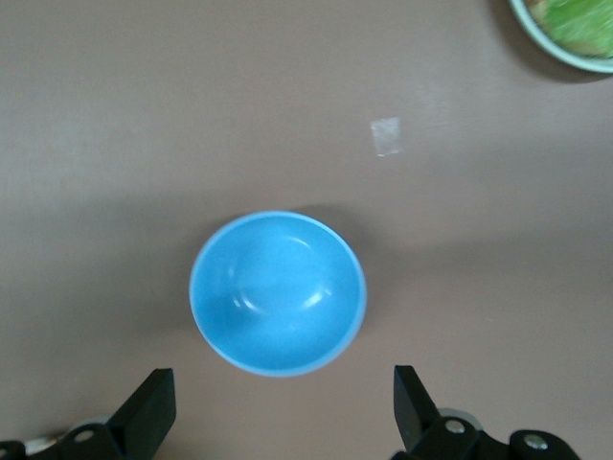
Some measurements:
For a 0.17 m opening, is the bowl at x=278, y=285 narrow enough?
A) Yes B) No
A
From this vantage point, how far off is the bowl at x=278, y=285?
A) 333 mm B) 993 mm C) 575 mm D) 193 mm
A
